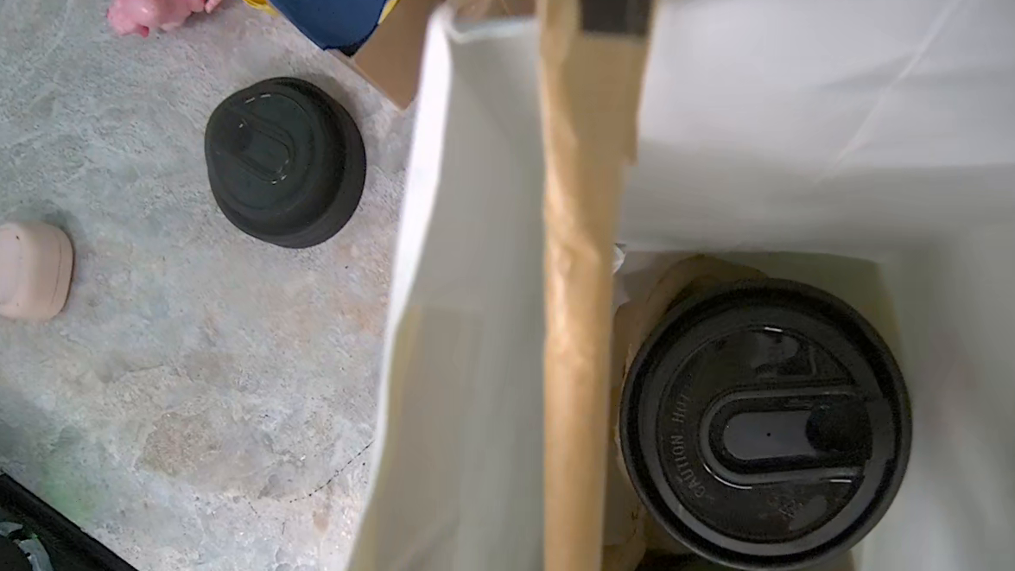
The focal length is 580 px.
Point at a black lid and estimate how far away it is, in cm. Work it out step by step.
Location: (280, 141)
Edge pixels: (209, 179), (363, 148)
Size in the image = sqrt((363 - 209)**2 + (179 - 148)**2) = 157 px
True size ~ 8.8 cm
Distance from the camera = focal length * true size / size in the image = 580 * 8.8 / 157 = 32.5 cm
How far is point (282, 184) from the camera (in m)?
0.326
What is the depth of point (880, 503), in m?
0.166
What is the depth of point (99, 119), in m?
0.377
